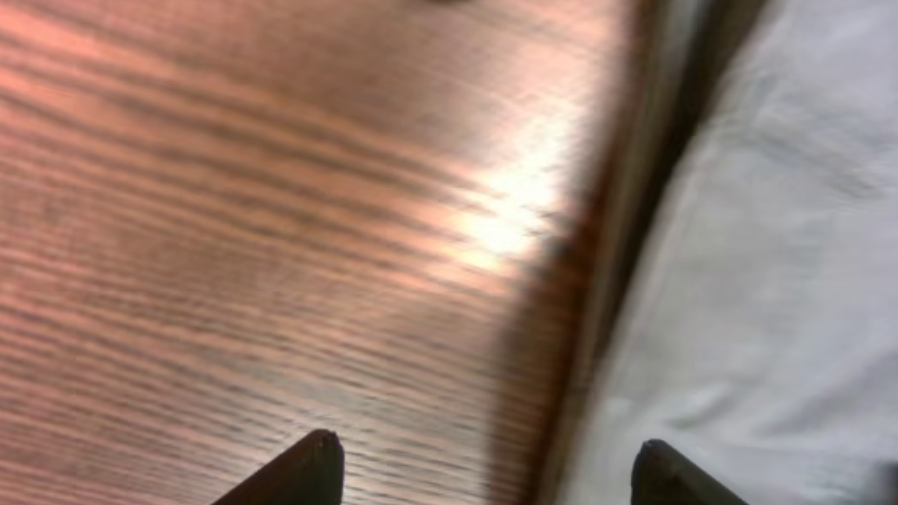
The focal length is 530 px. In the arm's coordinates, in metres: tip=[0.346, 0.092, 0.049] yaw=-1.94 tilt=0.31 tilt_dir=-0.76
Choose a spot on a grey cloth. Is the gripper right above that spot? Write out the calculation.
Grey cloth: pixel (790, 363)
Going straight down, the gripper lands at: (465, 357)
Error right in the picture: about 0.102 m
Error up in the picture: about -0.004 m
Picture right, in the arm's axes = (cos(yaw), sin(yaw)) = (cos(-1.94), sin(-1.94)) = (-0.361, -0.933)
Picture up, in the arm's axes = (-sin(yaw), cos(yaw)) = (0.933, -0.361)
Move = error right * picture right + error up * picture up = 0.102 * (-0.361, -0.933) + (-0.004) * (0.933, -0.361) = (-0.041, -0.094) m
New position = tip + move = (0.346, 0.092) + (-0.041, -0.094) = (0.305, -0.002) m
Distance to move = sqrt((-0.041)^2 + (-0.094)^2) = 0.103 m
Lined up (within 0.02 m)? 0.103 >= 0.02, so no
